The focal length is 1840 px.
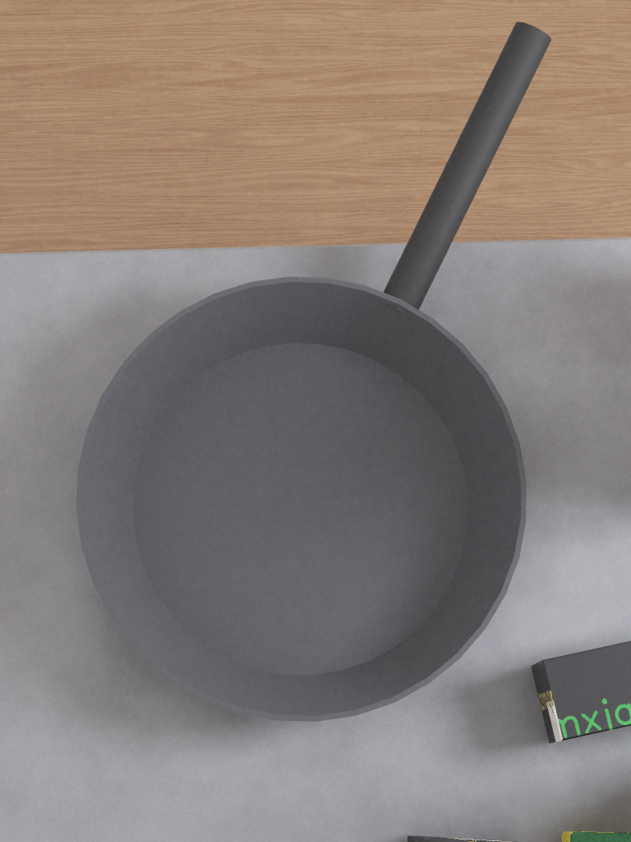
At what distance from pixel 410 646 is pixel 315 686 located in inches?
2.19

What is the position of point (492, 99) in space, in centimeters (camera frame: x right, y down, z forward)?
(9.7, -17.6, 100.5)

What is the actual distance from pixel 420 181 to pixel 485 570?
112.6cm

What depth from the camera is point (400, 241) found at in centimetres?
204.7

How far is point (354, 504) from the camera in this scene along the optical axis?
1.020m

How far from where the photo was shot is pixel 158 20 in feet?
6.865

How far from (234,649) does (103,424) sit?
14.1 cm

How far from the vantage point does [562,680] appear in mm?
965

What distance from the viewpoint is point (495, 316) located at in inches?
41.29

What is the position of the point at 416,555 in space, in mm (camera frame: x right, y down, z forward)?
(56, 74, 1015)

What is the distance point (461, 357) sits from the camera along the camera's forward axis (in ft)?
3.281

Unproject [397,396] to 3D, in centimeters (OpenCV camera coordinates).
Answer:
(4.6, -1.4, 103.4)

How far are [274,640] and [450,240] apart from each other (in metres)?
0.239

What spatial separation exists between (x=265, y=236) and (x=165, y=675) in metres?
1.137

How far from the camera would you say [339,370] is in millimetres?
1036

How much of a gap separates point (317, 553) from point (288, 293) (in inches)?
5.67

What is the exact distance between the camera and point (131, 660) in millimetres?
1003

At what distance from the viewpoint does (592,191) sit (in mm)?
2065
